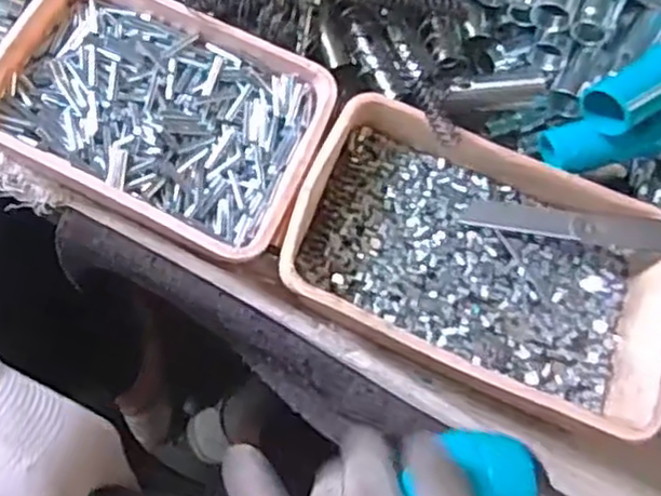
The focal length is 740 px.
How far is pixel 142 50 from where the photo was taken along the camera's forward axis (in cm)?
45.0

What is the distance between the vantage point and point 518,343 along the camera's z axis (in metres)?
0.47

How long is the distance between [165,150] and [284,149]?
7.3 cm

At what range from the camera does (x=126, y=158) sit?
426mm

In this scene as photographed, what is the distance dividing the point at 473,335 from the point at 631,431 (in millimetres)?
82

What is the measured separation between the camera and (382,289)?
1.508 feet

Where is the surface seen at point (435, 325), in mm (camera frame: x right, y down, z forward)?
(54, 40, 460)

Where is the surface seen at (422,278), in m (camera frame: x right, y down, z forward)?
(0.049, 0.014, 0.471)

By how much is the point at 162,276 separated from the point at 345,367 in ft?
0.38

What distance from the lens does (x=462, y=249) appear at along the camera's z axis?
482mm

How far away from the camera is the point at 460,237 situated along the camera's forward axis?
48.4 centimetres

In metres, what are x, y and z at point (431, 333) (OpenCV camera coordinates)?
(0.051, 0.044, 0.457)

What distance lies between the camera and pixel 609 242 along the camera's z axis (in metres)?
0.49

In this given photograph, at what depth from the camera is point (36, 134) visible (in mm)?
416

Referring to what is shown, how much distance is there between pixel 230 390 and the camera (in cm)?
90.8
